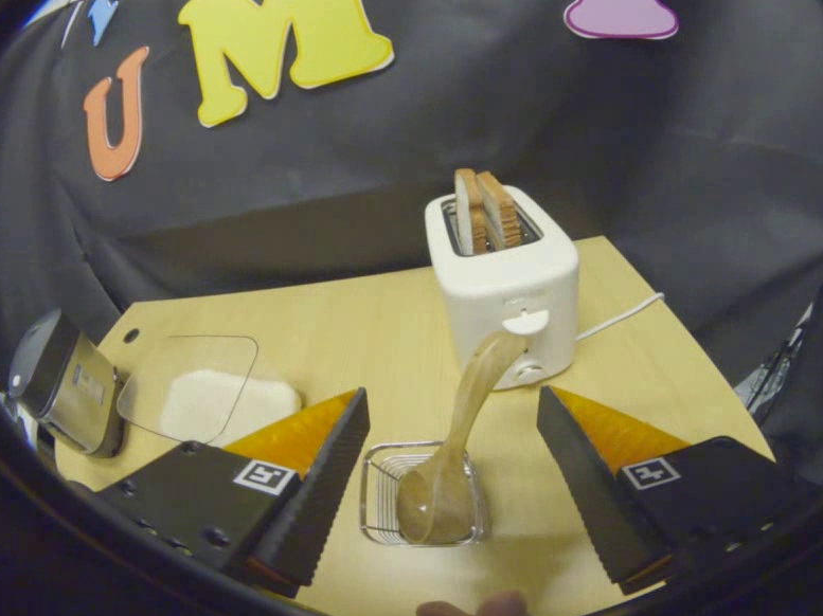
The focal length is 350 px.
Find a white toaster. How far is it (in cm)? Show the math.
Pixel: (510, 288)
Endpoints: (443, 300), (577, 267)
Apparent size = sqrt((577 - 443)^2 + (300 - 267)^2) = 138 px
Real size ≈ 10.7 cm
Distance from the camera = focal length * real size / apparent size = 350 * 10.7 / 138 = 27.1 cm
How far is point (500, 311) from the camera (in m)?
0.264
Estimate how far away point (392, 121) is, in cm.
39.8
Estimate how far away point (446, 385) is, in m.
0.353
